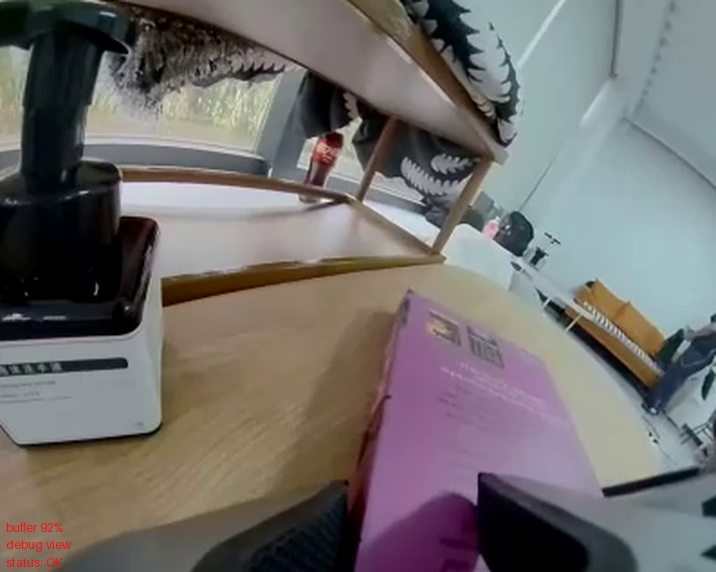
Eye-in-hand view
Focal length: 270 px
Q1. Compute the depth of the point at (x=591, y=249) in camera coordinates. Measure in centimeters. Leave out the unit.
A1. 274.0

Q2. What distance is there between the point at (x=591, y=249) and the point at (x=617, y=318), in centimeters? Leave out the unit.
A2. 93.7

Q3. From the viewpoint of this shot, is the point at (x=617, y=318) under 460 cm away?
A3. Yes.

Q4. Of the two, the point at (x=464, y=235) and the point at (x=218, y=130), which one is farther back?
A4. point at (x=464, y=235)

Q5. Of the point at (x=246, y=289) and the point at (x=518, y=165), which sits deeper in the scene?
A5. point at (x=518, y=165)

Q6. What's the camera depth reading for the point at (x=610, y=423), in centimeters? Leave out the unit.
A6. 23.0

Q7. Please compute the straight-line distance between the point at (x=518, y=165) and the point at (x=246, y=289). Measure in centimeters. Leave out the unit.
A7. 214.0

